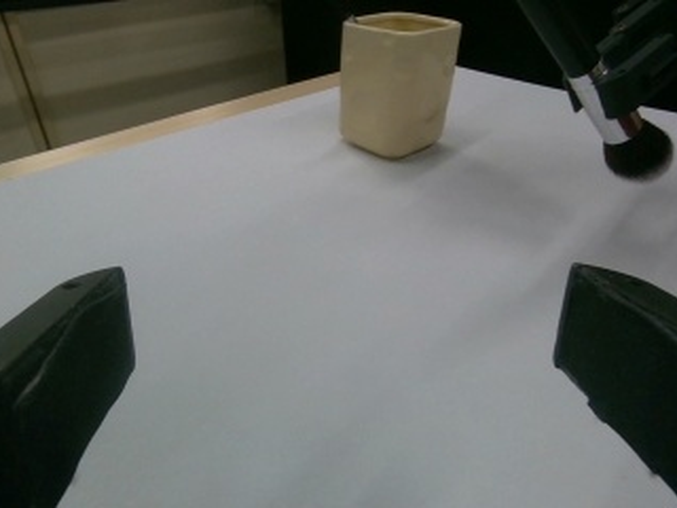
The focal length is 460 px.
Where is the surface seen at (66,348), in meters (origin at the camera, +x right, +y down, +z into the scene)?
(-0.042, 0.015, 0.067)

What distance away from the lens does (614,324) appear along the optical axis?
0.271ft

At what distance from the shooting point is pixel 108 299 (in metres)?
0.081

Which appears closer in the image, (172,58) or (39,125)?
(39,125)

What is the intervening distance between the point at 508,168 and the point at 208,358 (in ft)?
1.035

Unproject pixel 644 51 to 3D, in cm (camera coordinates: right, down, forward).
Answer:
(15.2, -10.1, 24.2)

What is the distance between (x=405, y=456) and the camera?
7.66 inches

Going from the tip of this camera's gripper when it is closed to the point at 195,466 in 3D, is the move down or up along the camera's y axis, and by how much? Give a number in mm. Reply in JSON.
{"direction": "down", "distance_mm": 80}

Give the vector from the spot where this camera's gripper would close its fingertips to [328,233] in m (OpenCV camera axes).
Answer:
(-0.007, -0.022, 0.210)

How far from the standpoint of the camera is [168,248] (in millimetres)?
301

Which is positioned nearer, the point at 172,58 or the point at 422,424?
the point at 422,424

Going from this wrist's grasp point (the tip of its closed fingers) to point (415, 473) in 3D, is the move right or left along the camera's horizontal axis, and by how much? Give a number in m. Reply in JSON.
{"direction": "right", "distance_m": 0.031}

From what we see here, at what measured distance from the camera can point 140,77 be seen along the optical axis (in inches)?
56.33

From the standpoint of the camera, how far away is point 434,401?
0.218 m

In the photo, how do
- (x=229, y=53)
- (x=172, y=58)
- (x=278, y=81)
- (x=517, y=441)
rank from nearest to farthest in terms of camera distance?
(x=517, y=441) → (x=172, y=58) → (x=229, y=53) → (x=278, y=81)

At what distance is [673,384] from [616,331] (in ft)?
0.040

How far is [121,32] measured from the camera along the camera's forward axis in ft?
4.368

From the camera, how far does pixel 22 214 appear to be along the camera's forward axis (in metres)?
0.325

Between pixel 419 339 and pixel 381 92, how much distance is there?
227mm

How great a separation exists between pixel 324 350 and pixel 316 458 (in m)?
0.059

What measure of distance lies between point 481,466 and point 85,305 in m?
0.175

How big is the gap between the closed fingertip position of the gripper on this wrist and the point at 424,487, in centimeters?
11.6

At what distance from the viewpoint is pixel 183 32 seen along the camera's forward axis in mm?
1465

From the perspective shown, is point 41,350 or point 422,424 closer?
point 41,350

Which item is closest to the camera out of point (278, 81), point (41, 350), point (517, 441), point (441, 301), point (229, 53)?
point (41, 350)

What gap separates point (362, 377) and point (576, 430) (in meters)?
0.095

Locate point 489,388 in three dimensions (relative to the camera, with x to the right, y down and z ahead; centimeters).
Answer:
(7.2, 6.4, 22.6)
